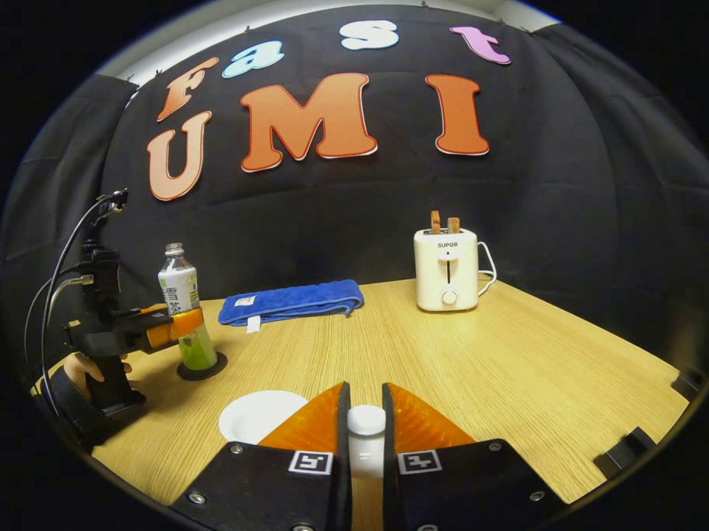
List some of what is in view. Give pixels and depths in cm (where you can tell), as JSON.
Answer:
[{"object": "wooden table", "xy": [524, 379], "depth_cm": 21.1}, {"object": "lid", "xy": [366, 425], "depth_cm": 9.6}, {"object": "white teacup", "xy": [259, 414]}]

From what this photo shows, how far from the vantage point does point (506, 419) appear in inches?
6.27

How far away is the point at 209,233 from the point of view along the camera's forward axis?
668 millimetres

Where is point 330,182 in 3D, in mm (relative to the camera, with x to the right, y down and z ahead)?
(-65, -253, 633)

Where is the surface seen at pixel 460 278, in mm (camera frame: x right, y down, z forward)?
(200, 26, 443)

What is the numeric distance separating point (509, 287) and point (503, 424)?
48.3 cm

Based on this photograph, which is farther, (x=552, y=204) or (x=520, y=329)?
(x=552, y=204)

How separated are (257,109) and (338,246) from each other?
1.788 ft

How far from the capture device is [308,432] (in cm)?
8.5

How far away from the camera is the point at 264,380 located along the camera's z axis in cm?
28.9

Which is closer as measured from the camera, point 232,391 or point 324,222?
point 232,391

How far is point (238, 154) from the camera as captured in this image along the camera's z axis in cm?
60.7

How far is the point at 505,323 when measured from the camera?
0.368m

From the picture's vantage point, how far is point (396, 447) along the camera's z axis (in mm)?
73

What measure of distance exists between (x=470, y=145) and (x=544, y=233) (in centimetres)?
36.4

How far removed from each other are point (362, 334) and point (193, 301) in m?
0.281

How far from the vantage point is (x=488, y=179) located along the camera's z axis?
1.990ft

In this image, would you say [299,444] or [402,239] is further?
[402,239]
